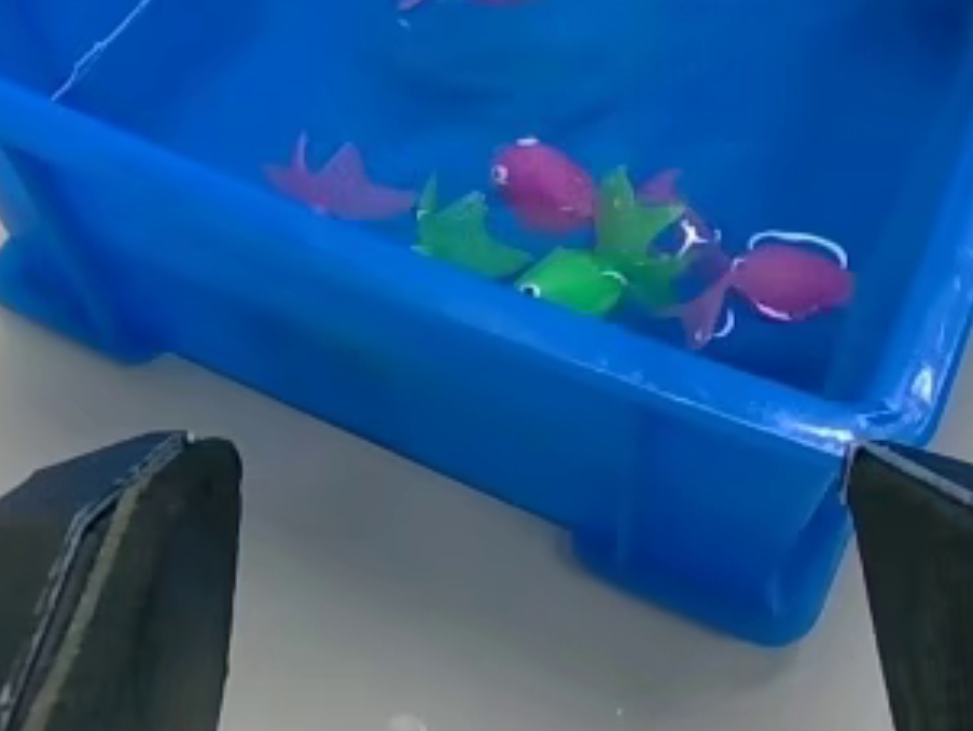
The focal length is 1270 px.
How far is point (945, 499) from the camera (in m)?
0.08
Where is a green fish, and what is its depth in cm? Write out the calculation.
Position in the image: (454, 231)
Endpoints: (419, 212), (522, 249)
Span in the image = √((522 − 419)² + (249 − 212)²) = 109 px
True span ≈ 2.4 cm
Distance = focal length × true span ÷ span in the image = 1270 × 2.4 ÷ 109 = 28.0 cm
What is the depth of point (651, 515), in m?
0.21
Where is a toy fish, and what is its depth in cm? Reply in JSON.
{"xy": [790, 279], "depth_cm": 25.8}
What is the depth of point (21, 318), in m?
0.27
